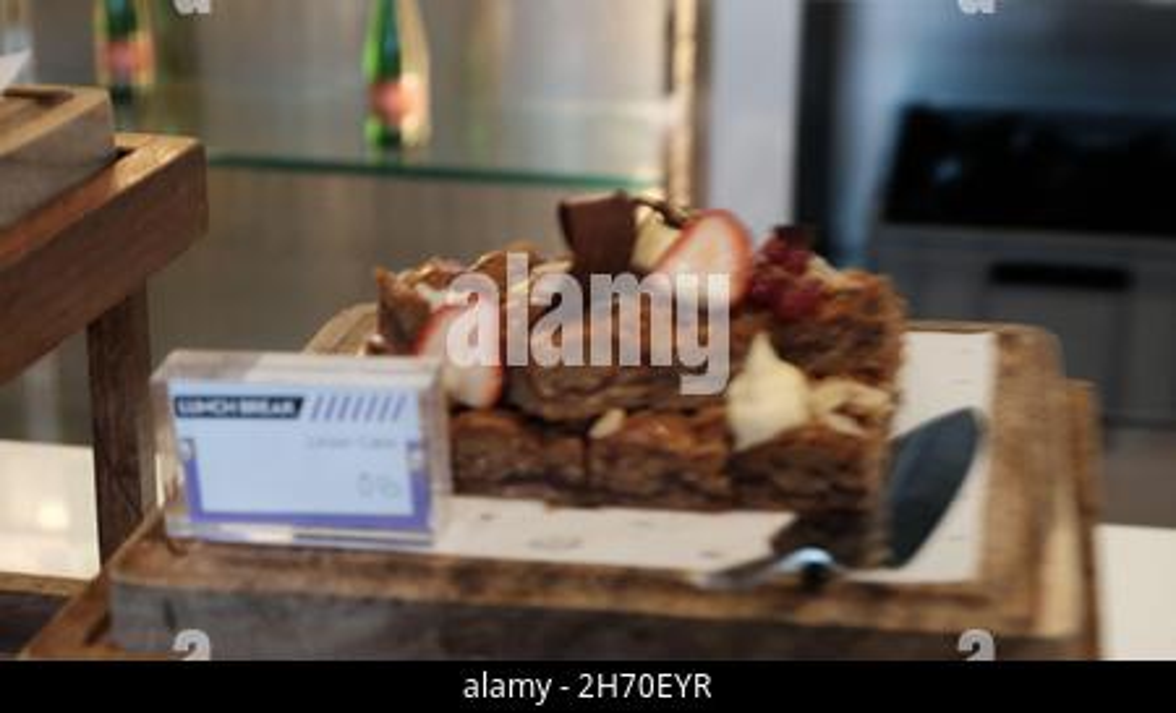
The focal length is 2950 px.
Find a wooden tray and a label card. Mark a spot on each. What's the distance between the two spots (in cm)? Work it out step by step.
Wooden tray: pixel (631, 599), depth ≈ 91.5 cm
Label card: pixel (304, 445), depth ≈ 92.9 cm
Gap in the image plane ≈ 11.3 cm
Depth gap = 92.9 - 91.5 = 1.4 cm
Distance = √(gap in the image plane² + depth gap²) = √(11.3² + 1.4²) = 11.4 cm
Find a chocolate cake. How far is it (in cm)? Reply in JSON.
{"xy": [644, 398], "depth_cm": 99.7}
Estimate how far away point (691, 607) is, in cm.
91.1
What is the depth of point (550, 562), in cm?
93.5
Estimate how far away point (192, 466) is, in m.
0.942
